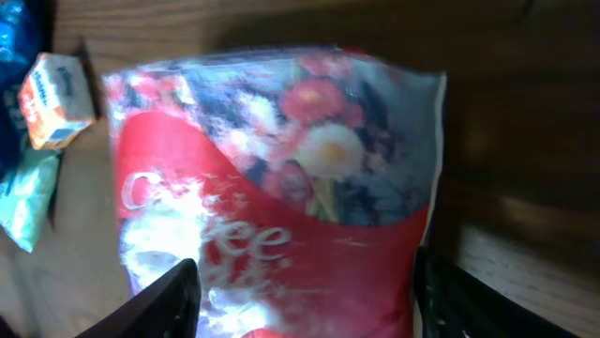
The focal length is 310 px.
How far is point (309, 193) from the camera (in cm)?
8.2
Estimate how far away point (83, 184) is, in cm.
27.5
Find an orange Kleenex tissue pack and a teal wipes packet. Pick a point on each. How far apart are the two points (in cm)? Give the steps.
Orange Kleenex tissue pack: at (54, 99), depth ≈ 21.3 cm
Teal wipes packet: at (28, 182), depth ≈ 28.0 cm
Difference in the image plane ≈ 9.9 cm
Depth difference = 28.0 - 21.3 = 6.7 cm
Total distance = sqrt(difference in the image plane^2 + depth difference^2) = sqrt(9.9^2 + 6.7^2) = 12.0 cm
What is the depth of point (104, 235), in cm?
26.8
